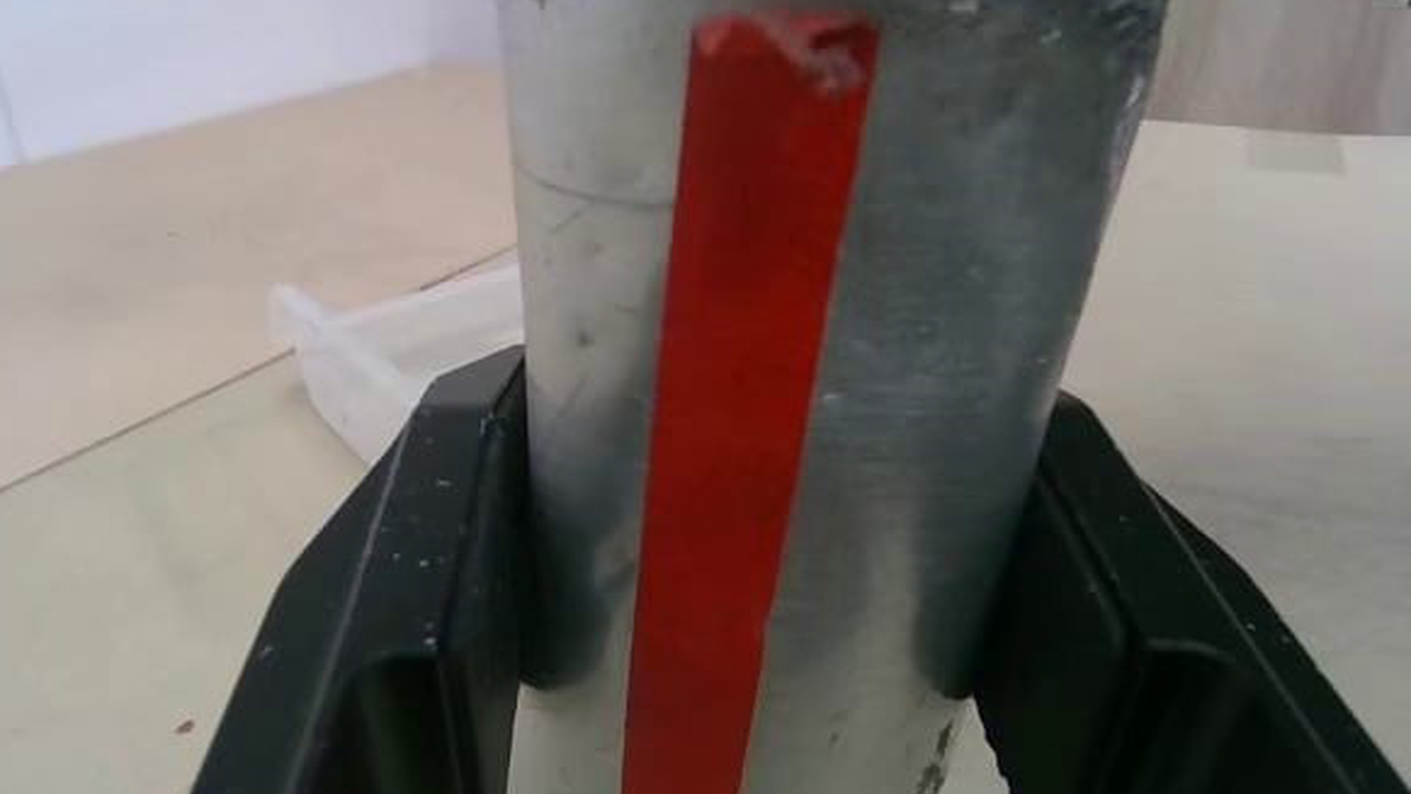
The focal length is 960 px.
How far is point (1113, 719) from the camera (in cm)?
6.3
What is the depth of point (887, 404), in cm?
6.2
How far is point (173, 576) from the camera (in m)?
0.22
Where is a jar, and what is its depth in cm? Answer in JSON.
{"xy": [817, 321], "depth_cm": 5.9}
